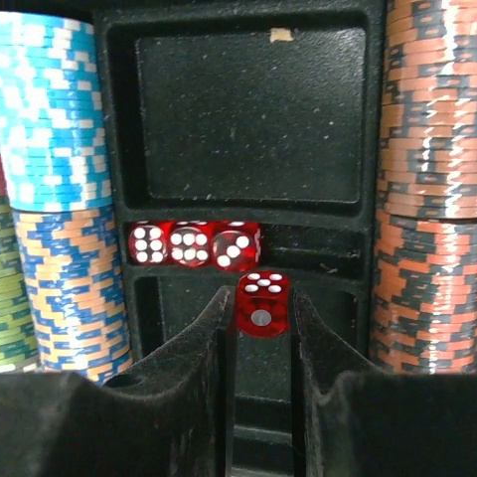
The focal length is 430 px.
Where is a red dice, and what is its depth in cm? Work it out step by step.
Pixel: (190, 238)
Edge pixels: (191, 222), (191, 267)
Apparent size = 267 - 222 = 45 px
Actual size: about 1.8 cm
Depth = focal length * actual size / apparent size = 430 * 1.8 / 45 = 17.2 cm
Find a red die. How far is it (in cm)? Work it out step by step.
Pixel: (262, 290)
Edge pixels: (261, 337), (263, 270)
Apparent size = sqrt((263 - 261)^2 + (337 - 270)^2) = 67 px
Actual size: about 2.2 cm
Depth = focal length * actual size / apparent size = 430 * 2.2 / 67 = 14.1 cm
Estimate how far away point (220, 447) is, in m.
0.088
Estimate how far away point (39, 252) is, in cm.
16.3
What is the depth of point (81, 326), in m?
0.173
